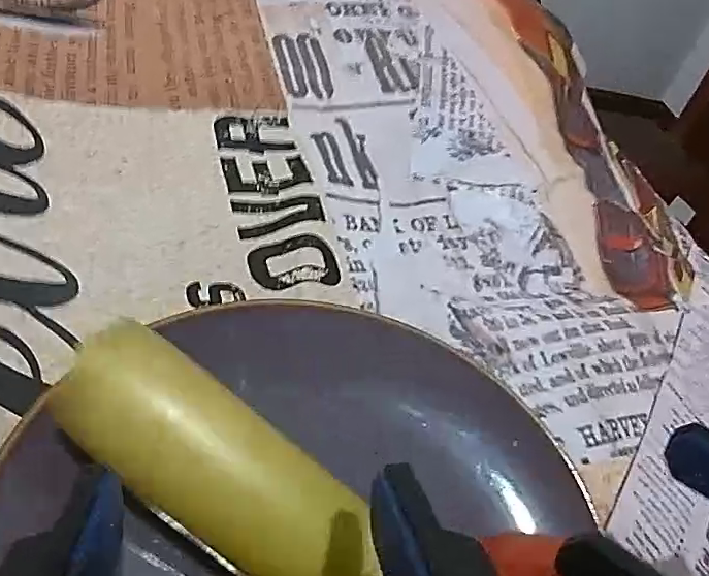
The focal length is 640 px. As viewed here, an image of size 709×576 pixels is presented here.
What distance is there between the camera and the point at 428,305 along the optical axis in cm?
27.4

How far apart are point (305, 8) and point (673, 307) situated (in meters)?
0.29

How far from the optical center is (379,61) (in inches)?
14.87

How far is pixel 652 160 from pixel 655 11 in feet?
1.54

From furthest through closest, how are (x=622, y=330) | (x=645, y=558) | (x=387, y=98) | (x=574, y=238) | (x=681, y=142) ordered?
(x=681, y=142), (x=387, y=98), (x=574, y=238), (x=622, y=330), (x=645, y=558)

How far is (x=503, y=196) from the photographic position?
329 millimetres

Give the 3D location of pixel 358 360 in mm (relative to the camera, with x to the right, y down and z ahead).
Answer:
(1, 23, 204)

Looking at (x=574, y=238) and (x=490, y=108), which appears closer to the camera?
(x=574, y=238)

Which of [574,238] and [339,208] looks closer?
[339,208]

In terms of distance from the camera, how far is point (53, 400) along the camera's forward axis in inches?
6.06

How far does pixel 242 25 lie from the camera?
36.4 centimetres

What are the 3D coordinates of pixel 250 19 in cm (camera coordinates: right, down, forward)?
(-6.0, -16.9, 37.0)

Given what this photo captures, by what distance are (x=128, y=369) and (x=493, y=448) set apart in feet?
0.40

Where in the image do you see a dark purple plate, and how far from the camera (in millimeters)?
(469, 408), 209 millimeters

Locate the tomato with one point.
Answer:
[525,557]

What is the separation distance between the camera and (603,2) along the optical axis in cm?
158.2

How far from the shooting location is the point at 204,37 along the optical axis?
0.35 meters

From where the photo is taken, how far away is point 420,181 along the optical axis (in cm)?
32.8

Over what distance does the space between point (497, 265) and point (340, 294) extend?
0.289 ft
